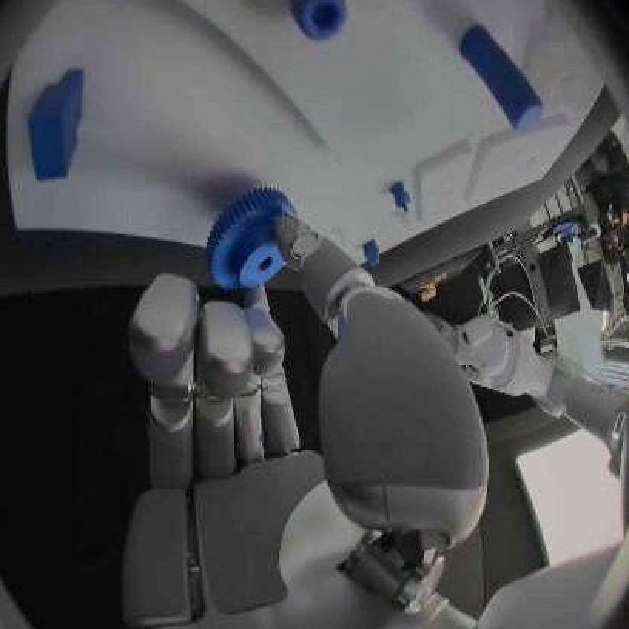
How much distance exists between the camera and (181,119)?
0.205ft

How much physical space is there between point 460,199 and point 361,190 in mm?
149

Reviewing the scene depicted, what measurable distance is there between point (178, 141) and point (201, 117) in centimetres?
1.5

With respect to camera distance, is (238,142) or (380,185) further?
(380,185)

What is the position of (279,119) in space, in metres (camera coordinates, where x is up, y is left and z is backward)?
(0.076, 0.015, -0.084)

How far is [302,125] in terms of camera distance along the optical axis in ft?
0.300

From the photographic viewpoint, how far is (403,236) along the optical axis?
0.288m

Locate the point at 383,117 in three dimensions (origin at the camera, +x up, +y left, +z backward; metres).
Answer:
(0.087, -0.039, -0.094)

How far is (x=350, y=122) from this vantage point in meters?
0.094

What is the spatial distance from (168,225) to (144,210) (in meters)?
0.023

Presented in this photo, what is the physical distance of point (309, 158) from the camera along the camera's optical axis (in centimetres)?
11.4

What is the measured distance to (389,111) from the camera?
0.297ft

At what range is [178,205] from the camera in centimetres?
10.6

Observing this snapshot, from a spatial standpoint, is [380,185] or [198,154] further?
[380,185]

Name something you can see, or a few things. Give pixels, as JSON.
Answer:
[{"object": "blue gear", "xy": [250, 241]}]

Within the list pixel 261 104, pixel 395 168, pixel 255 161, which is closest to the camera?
pixel 261 104

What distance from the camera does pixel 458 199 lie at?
0.206 metres
